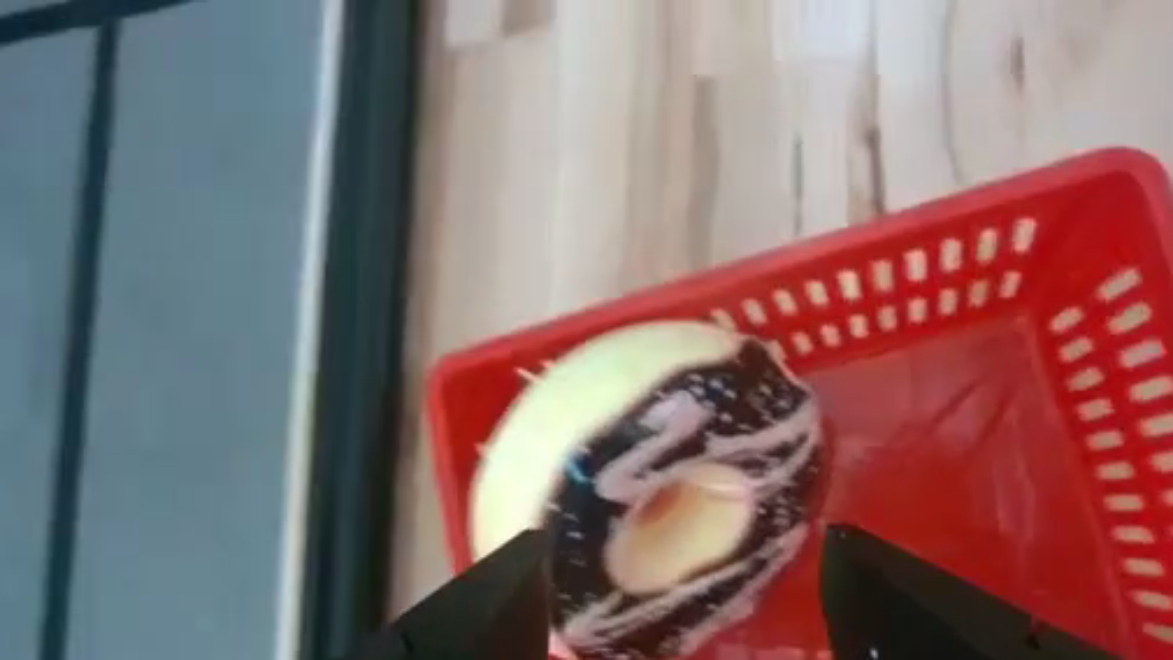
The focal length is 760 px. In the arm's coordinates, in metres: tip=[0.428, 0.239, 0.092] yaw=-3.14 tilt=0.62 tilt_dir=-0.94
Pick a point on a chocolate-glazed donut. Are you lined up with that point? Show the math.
Chocolate-glazed donut: at (728, 417)
Going straight down, the gripper lands at: (792, 549)
Error right in the picture: about -0.006 m
Error up in the picture: about 0.027 m
Picture right, in the arm's axes = (cos(yaw), sin(yaw)) = (cos(-3.14), sin(-3.14)) = (-1.000, -0.002)
Picture up, in the arm's axes = (-sin(yaw), cos(yaw)) = (0.002, -1.000)
Move = error right * picture right + error up * picture up = -0.006 * (-1.000, -0.002) + 0.027 * (0.002, -1.000) = (0.006, -0.027) m
Goal = tip + move = (0.428, 0.239) + (0.006, -0.027) = (0.434, 0.212) m
Distance to move = sqrt(0.006^2 + (-0.027)^2) = 0.028 m
Lined up (within 0.02 m)? 0.028 >= 0.02, so no
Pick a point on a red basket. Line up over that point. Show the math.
Red basket: at (990, 324)
Going straight down, the gripper lands at: (792, 549)
Error right in the picture: about 0.047 m
Error up in the picture: about 0.056 m
Picture right, in the arm's axes = (cos(yaw), sin(yaw)) = (cos(-3.14), sin(-3.14)) = (-1.000, -0.002)
Picture up, in the arm's axes = (-sin(yaw), cos(yaw)) = (0.002, -1.000)
Move = error right * picture right + error up * picture up = 0.047 * (-1.000, -0.002) + 0.056 * (0.002, -1.000) = (-0.047, -0.056) m
Goal = tip + move = (0.428, 0.239) + (-0.047, -0.056) = (0.381, 0.183) m
Distance to move = sqrt((-0.047)^2 + (-0.056)^2) = 0.073 m
Lined up before moving (within 0.02 m)? 0.073 >= 0.02, so no
